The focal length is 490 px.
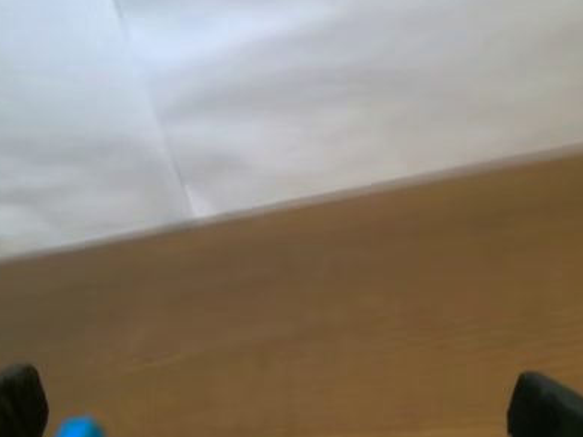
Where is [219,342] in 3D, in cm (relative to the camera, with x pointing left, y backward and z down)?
(6.7, -44.5, 11.5)

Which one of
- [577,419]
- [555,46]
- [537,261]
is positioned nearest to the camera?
[577,419]

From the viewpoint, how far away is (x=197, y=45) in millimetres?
575

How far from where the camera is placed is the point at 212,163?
656 millimetres

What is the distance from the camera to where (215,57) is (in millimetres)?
582

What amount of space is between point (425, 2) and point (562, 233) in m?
0.282

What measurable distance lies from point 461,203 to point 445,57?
0.563 ft

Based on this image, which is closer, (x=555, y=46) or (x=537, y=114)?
(x=555, y=46)

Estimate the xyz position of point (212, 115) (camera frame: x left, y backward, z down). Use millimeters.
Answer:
(100, -621, -130)

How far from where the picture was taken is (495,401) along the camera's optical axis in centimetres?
33.0

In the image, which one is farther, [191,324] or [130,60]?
[130,60]

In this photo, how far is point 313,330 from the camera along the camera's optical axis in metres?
0.429

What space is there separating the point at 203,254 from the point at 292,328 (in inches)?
7.42

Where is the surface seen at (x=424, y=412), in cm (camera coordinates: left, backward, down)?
(-9.3, -33.6, 13.6)

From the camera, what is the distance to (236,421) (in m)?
0.366

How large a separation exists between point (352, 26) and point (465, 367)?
386mm

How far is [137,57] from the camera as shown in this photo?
0.585 metres

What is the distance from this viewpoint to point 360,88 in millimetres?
595

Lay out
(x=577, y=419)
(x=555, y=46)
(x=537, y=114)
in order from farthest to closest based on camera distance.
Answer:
(x=537, y=114) → (x=555, y=46) → (x=577, y=419)

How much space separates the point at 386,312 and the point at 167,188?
1.248 ft

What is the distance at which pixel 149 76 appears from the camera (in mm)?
597

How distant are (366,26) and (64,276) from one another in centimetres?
47.8
